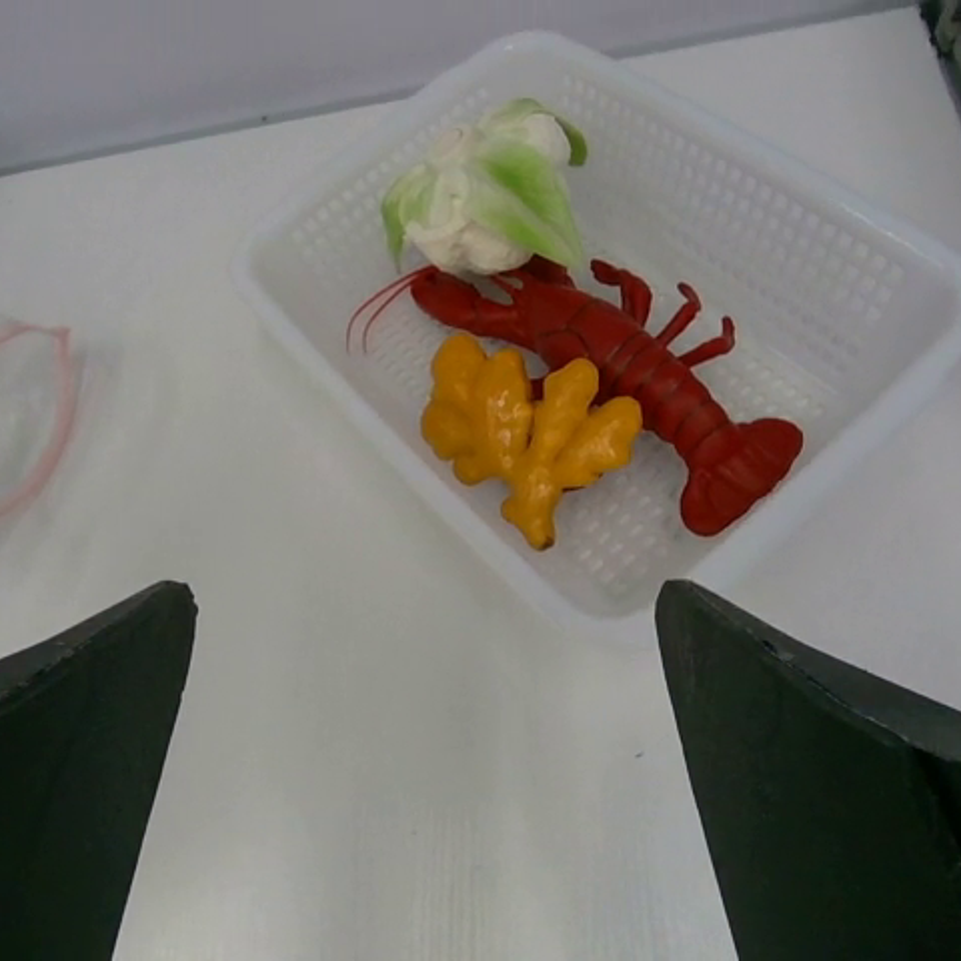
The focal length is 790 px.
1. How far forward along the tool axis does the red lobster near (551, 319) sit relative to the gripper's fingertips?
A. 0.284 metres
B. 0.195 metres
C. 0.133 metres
A
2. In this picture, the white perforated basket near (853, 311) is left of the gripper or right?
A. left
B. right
B
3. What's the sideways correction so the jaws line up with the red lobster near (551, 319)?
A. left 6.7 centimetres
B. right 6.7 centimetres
B
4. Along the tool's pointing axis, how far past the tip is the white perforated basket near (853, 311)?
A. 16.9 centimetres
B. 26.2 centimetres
B
